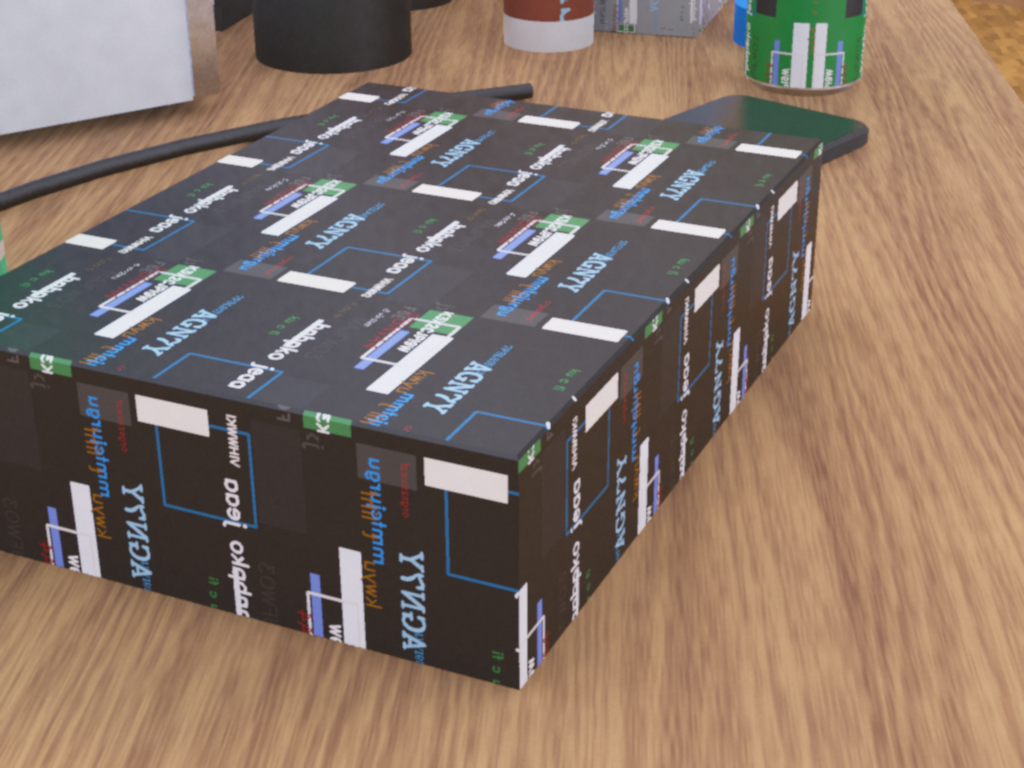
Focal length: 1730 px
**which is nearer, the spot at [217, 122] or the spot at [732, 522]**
The spot at [732, 522]

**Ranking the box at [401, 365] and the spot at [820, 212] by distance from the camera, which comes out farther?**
The spot at [820, 212]

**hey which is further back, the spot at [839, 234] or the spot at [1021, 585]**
The spot at [839, 234]

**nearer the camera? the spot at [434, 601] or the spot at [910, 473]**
The spot at [434, 601]

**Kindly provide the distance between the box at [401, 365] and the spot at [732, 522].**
Around 10.2 cm

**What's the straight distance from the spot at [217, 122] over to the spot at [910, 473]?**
Around 39.1 cm

